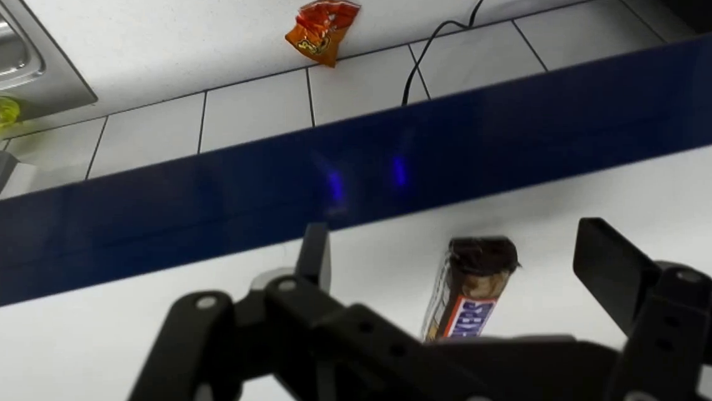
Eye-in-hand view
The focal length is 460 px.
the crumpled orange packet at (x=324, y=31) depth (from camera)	79.2 cm.
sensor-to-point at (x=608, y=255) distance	13.6 cm.
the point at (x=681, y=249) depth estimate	25.5 cm.
